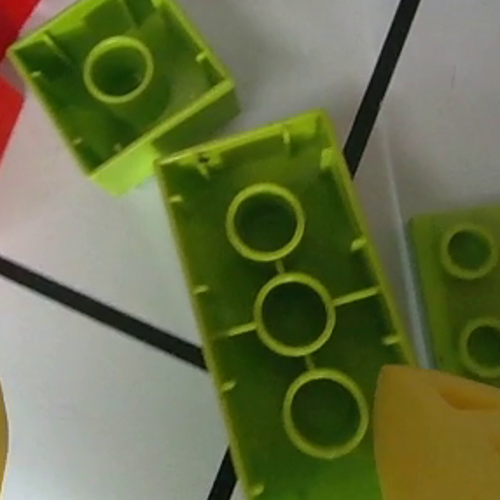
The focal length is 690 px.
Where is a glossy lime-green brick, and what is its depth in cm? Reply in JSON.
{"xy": [285, 280], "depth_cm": 11.4}
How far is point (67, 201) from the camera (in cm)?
14.7
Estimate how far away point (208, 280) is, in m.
0.119
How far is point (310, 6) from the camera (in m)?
0.147
